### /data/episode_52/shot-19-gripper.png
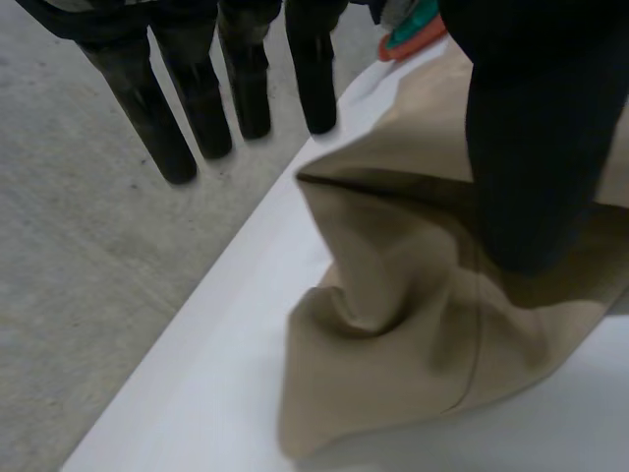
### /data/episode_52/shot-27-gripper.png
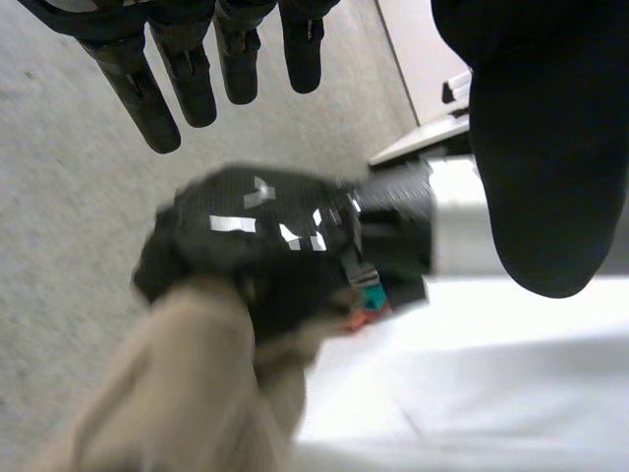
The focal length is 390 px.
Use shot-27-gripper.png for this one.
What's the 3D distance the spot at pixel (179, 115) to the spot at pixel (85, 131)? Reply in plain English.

I get 242 mm.

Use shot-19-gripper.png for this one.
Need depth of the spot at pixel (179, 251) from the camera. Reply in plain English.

Close to 545 mm.

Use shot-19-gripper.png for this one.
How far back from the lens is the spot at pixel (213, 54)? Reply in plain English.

Roughly 646 mm.

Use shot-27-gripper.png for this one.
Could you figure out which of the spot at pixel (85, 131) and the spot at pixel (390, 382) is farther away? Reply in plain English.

Looks like the spot at pixel (85, 131).

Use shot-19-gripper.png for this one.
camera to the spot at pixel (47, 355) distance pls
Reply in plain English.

Estimated at 427 mm.

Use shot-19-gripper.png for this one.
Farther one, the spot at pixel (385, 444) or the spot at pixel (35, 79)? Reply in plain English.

The spot at pixel (35, 79).

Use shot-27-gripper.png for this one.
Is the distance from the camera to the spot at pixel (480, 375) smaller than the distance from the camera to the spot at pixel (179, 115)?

Yes.

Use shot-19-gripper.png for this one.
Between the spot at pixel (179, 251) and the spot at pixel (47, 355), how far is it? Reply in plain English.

The distance is about 195 mm.

